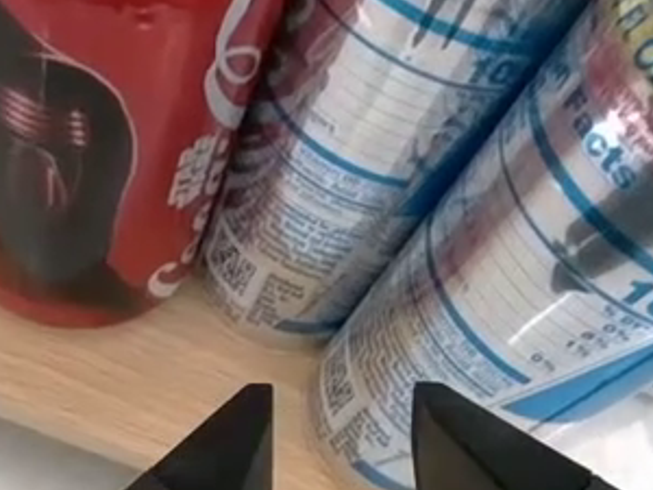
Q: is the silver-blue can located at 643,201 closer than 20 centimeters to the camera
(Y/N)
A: Y
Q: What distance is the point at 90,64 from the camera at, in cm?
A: The camera is 10.5 centimeters from the point at 90,64.
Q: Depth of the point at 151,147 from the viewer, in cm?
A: Around 12.4 centimeters.
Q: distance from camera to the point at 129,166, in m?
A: It's roughly 0.126 meters from the lens.
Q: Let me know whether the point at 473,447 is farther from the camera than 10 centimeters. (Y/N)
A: N
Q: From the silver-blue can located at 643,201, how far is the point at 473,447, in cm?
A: Around 4.1 centimeters, point to point.
